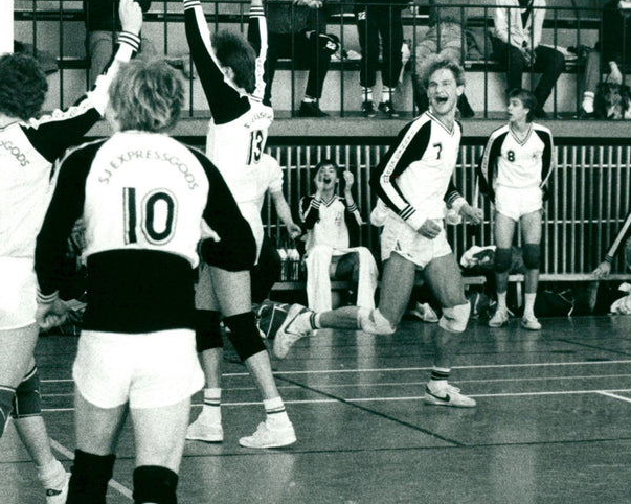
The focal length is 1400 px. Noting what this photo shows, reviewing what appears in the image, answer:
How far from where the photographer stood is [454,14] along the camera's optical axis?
16.7 metres

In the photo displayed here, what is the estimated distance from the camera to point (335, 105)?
17.0m

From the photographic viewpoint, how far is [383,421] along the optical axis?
28.6ft

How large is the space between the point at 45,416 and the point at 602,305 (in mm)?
8639

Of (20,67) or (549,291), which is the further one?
(549,291)

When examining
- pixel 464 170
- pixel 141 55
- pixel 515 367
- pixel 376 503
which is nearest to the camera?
pixel 141 55

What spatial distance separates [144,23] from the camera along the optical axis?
1672cm

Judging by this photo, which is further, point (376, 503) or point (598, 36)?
point (598, 36)

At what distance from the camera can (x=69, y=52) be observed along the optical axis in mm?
16417

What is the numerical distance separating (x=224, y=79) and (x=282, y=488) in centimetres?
232

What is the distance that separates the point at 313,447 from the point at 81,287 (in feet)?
10.9

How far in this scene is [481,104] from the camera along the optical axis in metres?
17.4

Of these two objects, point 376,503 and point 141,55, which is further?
point 376,503

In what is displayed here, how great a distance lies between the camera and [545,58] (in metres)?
16.4

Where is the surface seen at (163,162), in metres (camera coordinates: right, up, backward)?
(-0.49, 0.29, -4.52)

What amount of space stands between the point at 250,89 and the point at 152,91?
11.1 feet

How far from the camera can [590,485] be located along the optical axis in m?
6.93

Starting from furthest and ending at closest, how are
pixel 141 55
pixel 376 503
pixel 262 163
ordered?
pixel 262 163 > pixel 376 503 > pixel 141 55

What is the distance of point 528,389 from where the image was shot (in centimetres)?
1002

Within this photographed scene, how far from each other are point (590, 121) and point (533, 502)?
1008 centimetres

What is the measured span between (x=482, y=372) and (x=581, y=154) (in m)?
5.95

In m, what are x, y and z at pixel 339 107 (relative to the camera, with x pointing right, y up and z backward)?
(0.29, 1.75, -16.95)

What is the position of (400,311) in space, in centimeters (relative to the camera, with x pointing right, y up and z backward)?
(53, -37, -882)
